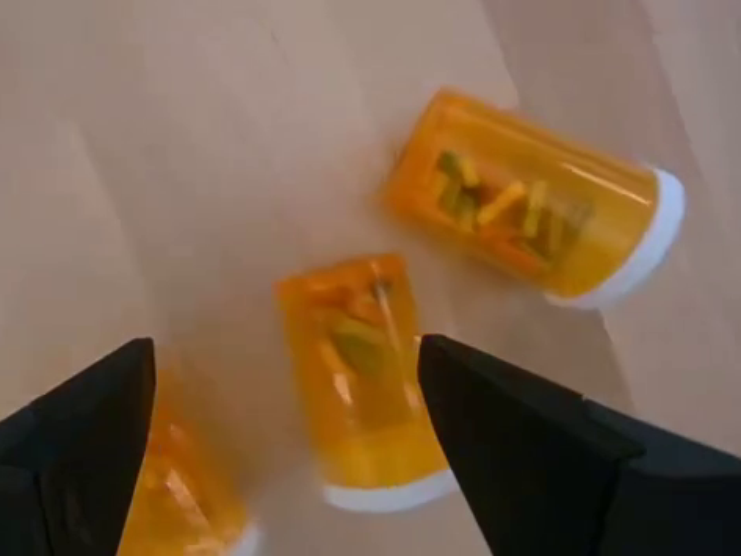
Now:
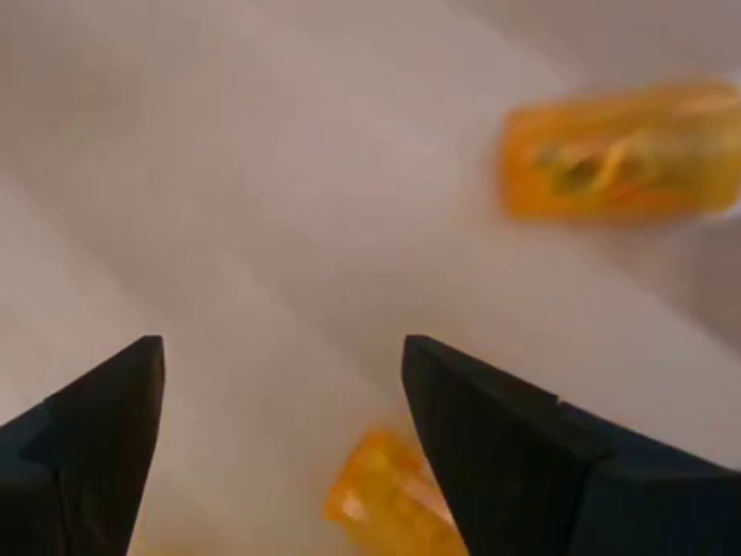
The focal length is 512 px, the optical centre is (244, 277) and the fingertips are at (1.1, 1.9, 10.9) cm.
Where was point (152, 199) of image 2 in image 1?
out of view
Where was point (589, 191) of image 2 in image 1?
[469, 220]
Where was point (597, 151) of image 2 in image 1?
[496, 183]
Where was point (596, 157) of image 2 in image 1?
[492, 189]
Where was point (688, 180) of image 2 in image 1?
[553, 252]
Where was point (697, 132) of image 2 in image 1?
[585, 209]
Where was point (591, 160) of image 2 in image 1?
[486, 189]
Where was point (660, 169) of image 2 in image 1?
[537, 227]
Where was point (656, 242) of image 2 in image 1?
[495, 296]
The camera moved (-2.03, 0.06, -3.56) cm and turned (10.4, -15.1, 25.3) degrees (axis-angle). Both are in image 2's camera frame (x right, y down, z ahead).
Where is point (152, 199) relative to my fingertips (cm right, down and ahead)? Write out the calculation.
Match in image 1: out of view, so can't triangulate
Estimated depth: about 23.8 cm
Right of the camera = (x - centre x) * depth / focal length = (152 - 244) * 23.8 / 512 = -4.3 cm
Down from the camera = (y - centre y) * depth / focal length = (199 - 277) * 23.8 / 512 = -3.6 cm
Offset = (right, down, depth) - fingertips = (-4.3, -3.6, 23.8) - (1.1, 1.9, 10.9) = (-5.4, -5.5, 12.9) cm
If I closed now, would that point be between the fingertips? no
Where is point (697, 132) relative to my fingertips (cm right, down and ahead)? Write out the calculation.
Match in image 1: (585, 209)
Lens distortion: small
Corrected for the turn = (585, 209) rotated by (-10.4, 15.1, -25.3) degrees = (742, 96)
Shift in x = 742 - 697 = 45 px
Pixels from centre = 742 - 244 = 498 px
Depth = (focal length * move right - pixels from centre * move ahead) / shift = (512 * (-2.03) - 498 * (-3.56)) / 45 = (-1039.36 - (-1772.88)) / 45 = 733.52 / 45 = 16.3 cm
Right of the camera: about 14.7 cm
Down from the camera: about -4.7 cm
Offset = (right, down, depth) - fingertips = (14.7, -4.7, 16.3) - (1.1, 1.9, 10.9) = (13.6, -6.6, 5.4) cm
If I closed now, would that point be between the fingertips? no
